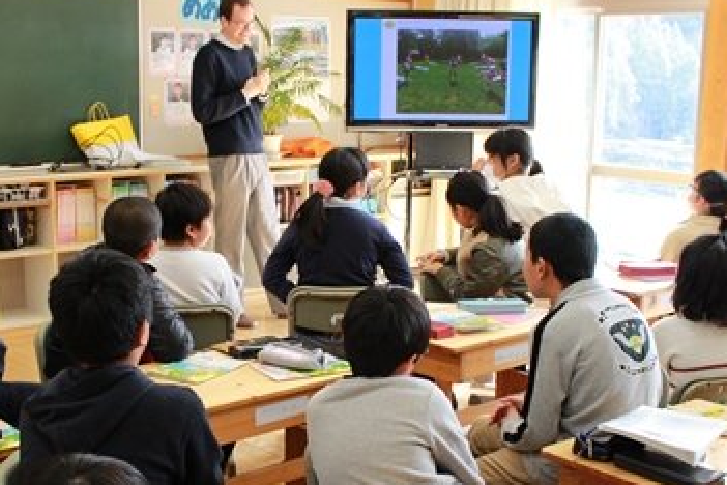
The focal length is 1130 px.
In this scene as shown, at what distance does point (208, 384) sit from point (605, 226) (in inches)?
226

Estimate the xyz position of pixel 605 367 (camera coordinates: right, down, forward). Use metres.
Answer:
(0.63, 0.33, 2.96)

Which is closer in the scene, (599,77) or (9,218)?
(9,218)

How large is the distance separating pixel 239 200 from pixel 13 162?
1370 millimetres

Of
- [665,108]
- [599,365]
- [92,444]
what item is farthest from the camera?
[665,108]

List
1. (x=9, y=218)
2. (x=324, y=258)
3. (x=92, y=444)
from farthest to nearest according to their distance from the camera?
1. (x=9, y=218)
2. (x=324, y=258)
3. (x=92, y=444)

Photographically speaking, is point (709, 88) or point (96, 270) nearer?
point (96, 270)

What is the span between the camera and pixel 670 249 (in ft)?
17.1

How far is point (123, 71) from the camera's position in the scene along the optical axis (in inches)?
281

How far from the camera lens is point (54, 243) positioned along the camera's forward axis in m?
6.62

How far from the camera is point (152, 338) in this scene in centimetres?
341

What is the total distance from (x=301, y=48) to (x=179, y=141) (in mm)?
1231

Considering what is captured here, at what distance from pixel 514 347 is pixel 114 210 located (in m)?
1.43

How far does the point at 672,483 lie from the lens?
2546 millimetres

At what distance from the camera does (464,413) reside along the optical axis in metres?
4.59

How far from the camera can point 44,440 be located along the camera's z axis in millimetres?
2224

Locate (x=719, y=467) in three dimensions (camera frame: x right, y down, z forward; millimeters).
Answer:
(835, 529, 2681)

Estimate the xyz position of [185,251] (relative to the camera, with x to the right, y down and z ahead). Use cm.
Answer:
(-62, 3, 392)

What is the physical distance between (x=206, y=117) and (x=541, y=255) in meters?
3.89

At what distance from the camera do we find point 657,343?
11.2ft

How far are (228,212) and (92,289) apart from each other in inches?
183

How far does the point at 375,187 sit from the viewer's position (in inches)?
317

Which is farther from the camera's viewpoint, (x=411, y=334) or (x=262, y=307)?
(x=262, y=307)
